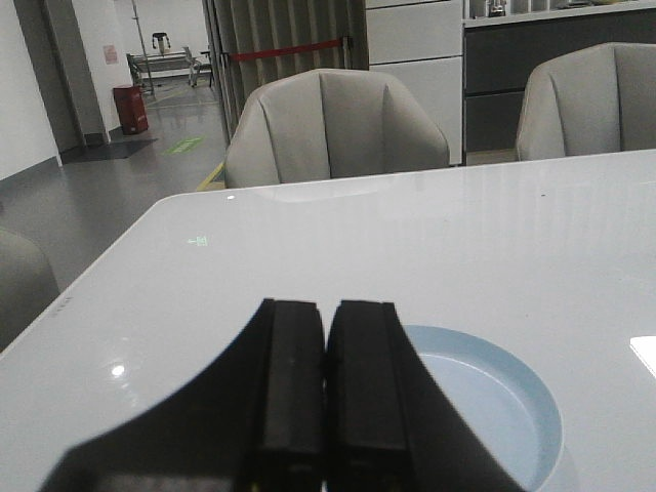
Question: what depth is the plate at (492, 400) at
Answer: In this image, the depth of the plate at (492, 400) is roughly 35.4 cm.

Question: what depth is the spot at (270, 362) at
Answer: In this image, the depth of the spot at (270, 362) is roughly 9.1 cm.

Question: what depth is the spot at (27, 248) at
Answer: In this image, the depth of the spot at (27, 248) is roughly 73.6 cm.

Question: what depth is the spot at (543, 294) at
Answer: In this image, the depth of the spot at (543, 294) is roughly 47.2 cm.

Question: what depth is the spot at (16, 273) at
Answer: In this image, the depth of the spot at (16, 273) is roughly 70.1 cm.

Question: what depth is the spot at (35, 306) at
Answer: In this image, the depth of the spot at (35, 306) is roughly 72.0 cm.

